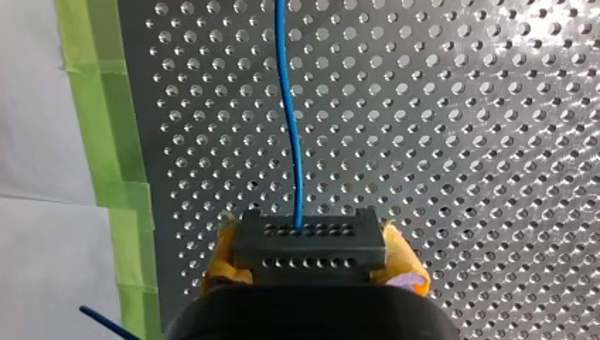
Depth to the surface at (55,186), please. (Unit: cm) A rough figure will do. 38
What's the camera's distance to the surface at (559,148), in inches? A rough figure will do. 13
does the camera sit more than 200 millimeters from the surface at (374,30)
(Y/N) Y
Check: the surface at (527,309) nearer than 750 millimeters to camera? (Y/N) Y
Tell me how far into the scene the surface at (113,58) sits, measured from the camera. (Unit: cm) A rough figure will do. 34
